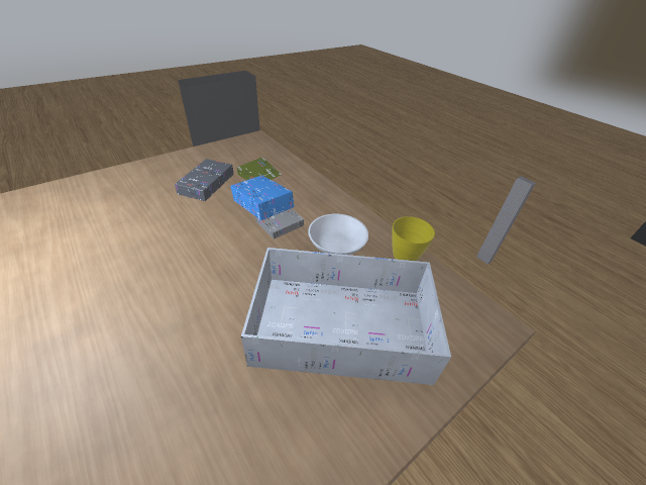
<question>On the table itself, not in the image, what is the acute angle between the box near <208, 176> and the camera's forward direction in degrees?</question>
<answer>Approx. 15°</answer>
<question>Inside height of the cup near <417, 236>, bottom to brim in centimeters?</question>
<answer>Approx. 6 cm</answer>
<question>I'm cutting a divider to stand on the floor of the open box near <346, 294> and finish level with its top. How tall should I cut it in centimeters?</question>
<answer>Approx. 7 cm</answer>
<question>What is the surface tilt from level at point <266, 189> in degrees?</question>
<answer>Approx. 11°</answer>
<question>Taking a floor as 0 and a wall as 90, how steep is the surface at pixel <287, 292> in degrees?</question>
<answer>Approx. 0°</answer>
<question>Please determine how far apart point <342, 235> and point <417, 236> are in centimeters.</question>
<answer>Approx. 13 cm</answer>
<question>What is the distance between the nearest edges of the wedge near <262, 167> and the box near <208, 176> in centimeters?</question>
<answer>Approx. 1 cm</answer>
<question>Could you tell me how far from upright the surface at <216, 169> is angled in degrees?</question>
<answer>Approx. 89°</answer>
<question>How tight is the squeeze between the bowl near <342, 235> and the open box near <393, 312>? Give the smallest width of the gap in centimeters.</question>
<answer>Approx. 4 cm</answer>
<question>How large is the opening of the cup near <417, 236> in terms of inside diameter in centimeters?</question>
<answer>Approx. 7 cm</answer>
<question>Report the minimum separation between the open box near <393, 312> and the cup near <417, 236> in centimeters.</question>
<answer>Approx. 5 cm</answer>
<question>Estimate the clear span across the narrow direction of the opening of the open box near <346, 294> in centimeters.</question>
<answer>Approx. 14 cm</answer>
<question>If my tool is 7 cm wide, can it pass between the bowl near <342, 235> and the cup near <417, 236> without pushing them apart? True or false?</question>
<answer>False</answer>
